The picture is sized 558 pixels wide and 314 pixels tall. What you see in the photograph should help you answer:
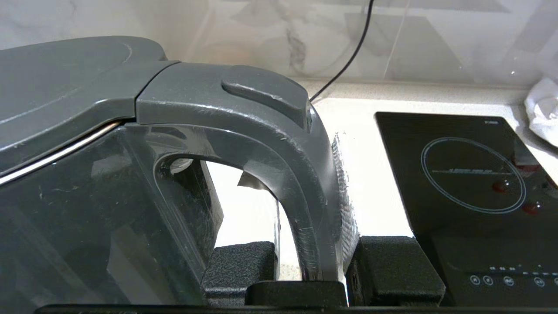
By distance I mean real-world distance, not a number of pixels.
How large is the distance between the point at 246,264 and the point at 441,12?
0.678 metres

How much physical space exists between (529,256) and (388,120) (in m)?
0.348

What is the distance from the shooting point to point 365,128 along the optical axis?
631 millimetres

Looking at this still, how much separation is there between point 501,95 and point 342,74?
0.400 metres

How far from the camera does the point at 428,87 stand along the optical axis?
0.687m

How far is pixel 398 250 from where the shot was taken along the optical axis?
0.221ft

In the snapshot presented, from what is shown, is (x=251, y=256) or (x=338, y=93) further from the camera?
(x=338, y=93)

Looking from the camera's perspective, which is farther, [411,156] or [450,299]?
[411,156]

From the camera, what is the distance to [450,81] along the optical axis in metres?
0.678

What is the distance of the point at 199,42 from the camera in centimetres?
61.2

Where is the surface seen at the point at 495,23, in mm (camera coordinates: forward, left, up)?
(579, -443, 278)

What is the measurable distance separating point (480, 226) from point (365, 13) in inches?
17.63

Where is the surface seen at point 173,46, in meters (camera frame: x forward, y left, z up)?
(0.616, 0.232, 0.245)

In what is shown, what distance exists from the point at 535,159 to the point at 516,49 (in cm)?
24.4

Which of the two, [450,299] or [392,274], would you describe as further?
[450,299]

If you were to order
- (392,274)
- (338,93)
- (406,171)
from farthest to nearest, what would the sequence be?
(338,93) > (406,171) > (392,274)

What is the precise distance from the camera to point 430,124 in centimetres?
64.1

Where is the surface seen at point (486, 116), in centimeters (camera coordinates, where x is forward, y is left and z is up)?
(66.5, -48.7, 10.1)

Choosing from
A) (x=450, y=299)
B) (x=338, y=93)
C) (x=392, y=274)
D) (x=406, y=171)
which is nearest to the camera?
(x=392, y=274)

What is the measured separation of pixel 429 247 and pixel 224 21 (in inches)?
22.18

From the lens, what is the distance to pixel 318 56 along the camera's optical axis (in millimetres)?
634

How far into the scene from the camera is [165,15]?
0.570 m

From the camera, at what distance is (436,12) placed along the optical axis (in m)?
0.565
